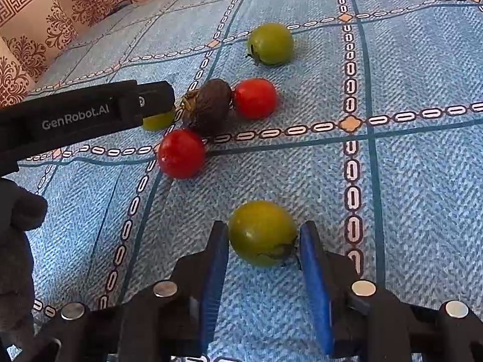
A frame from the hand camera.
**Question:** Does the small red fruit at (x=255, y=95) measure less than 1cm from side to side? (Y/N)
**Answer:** N.

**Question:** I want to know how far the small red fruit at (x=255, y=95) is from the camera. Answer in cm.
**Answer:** 18.4cm.

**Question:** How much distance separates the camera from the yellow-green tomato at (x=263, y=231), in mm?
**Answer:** 115mm.

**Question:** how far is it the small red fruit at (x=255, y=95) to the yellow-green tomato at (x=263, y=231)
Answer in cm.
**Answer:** 9.5cm.

